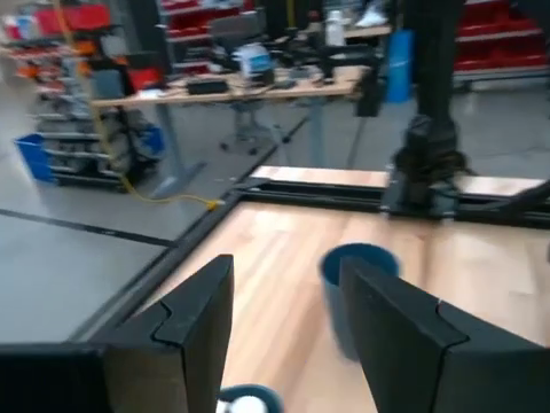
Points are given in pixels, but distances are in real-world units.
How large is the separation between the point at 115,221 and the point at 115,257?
0.50m

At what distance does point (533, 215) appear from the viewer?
650mm

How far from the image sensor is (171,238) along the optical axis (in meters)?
2.49

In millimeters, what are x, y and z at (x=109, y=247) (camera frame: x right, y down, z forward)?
(-1136, 279, 2475)

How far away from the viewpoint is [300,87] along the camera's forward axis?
7.118 ft

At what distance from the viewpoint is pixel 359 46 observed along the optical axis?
2.14 m

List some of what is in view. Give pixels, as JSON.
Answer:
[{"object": "dark blue cup", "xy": [336, 303]}]

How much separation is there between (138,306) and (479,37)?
4.92 meters

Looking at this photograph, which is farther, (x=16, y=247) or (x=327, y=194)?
(x=16, y=247)

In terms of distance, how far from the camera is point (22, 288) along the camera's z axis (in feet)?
7.13

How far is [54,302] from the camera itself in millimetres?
2034

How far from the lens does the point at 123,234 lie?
8.551ft

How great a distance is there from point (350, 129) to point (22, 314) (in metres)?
3.12

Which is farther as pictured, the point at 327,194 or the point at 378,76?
the point at 378,76

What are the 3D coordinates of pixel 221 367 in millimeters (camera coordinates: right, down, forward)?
(-13, 39, 88)

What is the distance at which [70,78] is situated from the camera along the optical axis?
2.81 m

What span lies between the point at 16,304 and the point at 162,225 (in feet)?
3.31

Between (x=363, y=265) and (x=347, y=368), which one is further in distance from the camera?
(x=347, y=368)
